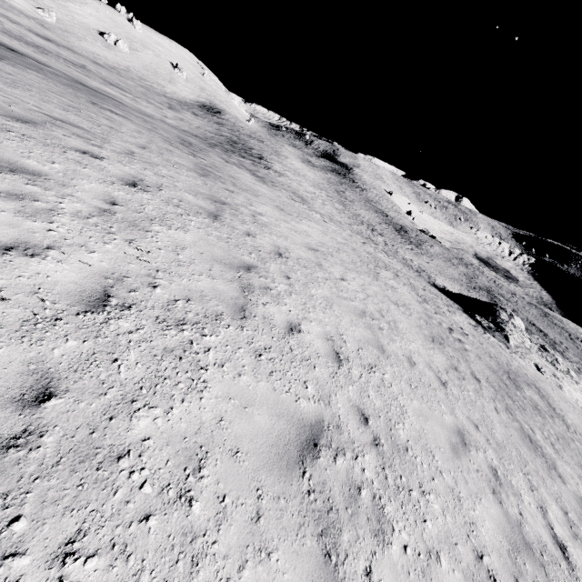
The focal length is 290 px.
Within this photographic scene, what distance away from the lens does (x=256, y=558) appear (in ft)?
7.84

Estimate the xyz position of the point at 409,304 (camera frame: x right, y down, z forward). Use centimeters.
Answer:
(594, 66, 1456)

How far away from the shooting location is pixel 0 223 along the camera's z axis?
3549 millimetres

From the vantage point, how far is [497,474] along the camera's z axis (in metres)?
5.77

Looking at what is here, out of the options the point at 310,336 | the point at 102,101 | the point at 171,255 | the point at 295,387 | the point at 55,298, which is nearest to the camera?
the point at 55,298

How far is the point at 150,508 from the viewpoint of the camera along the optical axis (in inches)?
88.4

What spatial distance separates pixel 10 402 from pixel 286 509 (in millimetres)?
2560

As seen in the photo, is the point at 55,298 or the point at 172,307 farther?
the point at 172,307

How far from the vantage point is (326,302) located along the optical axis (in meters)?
8.01

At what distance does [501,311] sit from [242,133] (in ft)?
251

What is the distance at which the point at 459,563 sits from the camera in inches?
138

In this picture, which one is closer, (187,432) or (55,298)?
(187,432)

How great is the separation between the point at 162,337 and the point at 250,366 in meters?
1.26

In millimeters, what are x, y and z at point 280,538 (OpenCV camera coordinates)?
(-94, 2220, 2607)

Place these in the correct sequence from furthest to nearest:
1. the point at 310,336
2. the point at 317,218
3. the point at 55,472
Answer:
1. the point at 317,218
2. the point at 310,336
3. the point at 55,472

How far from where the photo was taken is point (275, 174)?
132 ft

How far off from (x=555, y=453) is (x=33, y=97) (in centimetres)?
1758

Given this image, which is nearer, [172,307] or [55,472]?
[55,472]

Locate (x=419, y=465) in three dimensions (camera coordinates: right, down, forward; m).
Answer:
(2.03, 2.74, 4.58)

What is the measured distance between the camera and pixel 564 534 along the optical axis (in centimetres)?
538

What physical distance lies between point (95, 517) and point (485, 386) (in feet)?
38.6

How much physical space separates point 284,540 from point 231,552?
527 millimetres

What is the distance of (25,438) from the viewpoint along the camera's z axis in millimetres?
2148
